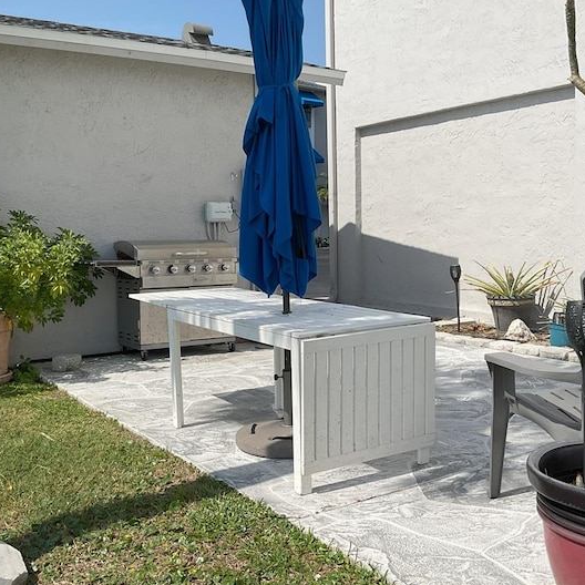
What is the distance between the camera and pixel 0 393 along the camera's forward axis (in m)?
6.03

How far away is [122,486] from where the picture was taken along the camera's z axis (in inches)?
149

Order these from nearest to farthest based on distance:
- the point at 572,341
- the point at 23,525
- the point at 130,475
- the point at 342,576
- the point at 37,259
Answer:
1. the point at 572,341
2. the point at 342,576
3. the point at 23,525
4. the point at 130,475
5. the point at 37,259

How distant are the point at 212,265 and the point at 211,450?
11.6ft

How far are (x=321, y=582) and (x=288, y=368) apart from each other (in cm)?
199

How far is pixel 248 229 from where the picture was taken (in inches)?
171

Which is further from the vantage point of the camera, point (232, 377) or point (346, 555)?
point (232, 377)

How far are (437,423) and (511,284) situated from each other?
3.95 meters

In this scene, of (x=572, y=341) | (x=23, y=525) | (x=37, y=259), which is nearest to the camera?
(x=572, y=341)

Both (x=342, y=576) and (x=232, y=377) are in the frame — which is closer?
(x=342, y=576)

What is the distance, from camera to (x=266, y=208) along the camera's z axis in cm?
411

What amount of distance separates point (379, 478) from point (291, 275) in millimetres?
1243

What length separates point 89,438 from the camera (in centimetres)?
470

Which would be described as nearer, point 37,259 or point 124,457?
point 124,457

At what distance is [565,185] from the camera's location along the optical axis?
840 centimetres

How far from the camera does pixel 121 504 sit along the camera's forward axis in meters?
3.54

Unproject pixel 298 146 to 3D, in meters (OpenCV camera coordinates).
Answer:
(0.04, -0.86, 4.20)

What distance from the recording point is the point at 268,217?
13.8 feet

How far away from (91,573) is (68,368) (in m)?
4.59

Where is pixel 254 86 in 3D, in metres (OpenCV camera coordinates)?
(-0.47, -2.54, 8.83)

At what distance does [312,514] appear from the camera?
345cm

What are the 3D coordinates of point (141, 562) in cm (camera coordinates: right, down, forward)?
(-62, 110, 295)

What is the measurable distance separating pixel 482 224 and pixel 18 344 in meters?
5.92
